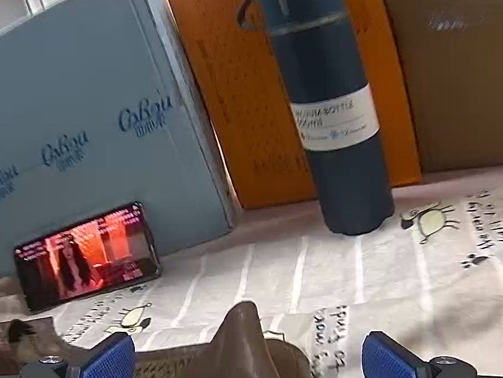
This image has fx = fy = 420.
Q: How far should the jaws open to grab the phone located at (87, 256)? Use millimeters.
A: 73
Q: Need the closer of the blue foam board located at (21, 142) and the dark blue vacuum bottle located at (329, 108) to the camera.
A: dark blue vacuum bottle
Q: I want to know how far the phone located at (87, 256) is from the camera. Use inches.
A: 15.6
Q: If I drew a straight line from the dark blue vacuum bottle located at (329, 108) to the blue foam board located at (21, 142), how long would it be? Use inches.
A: 11.2
